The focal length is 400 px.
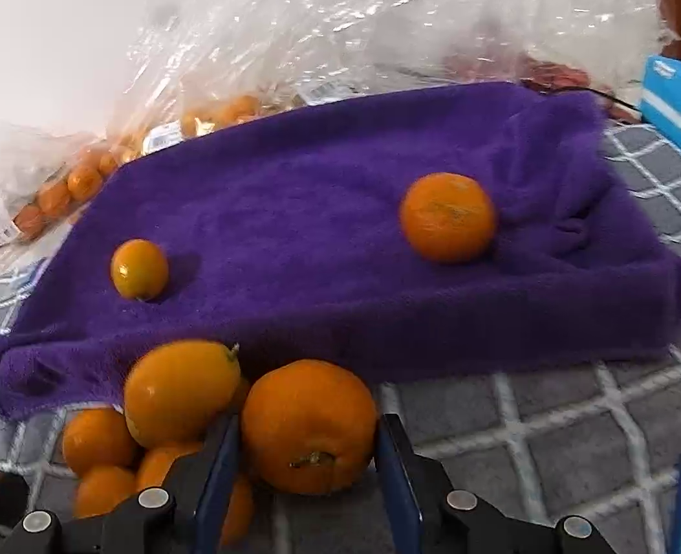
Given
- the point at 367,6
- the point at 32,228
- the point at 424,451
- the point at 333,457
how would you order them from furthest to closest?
the point at 32,228 > the point at 367,6 > the point at 424,451 > the point at 333,457

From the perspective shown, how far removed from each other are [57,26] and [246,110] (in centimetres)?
28.6

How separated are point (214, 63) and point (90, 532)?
0.38 m

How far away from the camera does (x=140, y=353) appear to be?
5.59 inches

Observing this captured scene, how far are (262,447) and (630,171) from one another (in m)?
0.27

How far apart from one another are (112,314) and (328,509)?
6.62 inches

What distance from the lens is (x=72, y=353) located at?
0.480 ft

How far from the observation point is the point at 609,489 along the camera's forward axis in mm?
96

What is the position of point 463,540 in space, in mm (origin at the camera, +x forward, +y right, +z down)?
(63, 25, 50)

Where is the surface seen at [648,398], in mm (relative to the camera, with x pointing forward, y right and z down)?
(112, 117, 40)

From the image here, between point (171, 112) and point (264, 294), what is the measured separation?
0.26m

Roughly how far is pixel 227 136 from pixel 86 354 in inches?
7.99

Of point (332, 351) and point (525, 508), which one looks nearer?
point (525, 508)

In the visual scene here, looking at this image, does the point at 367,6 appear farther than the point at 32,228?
No

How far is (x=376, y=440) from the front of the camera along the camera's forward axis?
0.349ft

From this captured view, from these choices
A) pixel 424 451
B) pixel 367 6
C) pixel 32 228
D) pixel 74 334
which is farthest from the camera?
pixel 32 228

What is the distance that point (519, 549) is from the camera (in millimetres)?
61

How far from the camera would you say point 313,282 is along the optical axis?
0.621 ft

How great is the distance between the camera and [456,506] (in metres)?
0.07

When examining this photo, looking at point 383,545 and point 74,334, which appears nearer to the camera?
point 383,545

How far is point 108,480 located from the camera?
111 mm

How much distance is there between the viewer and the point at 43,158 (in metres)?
0.31

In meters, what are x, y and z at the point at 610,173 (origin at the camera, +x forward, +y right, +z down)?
(0.155, 0.130, -0.053)
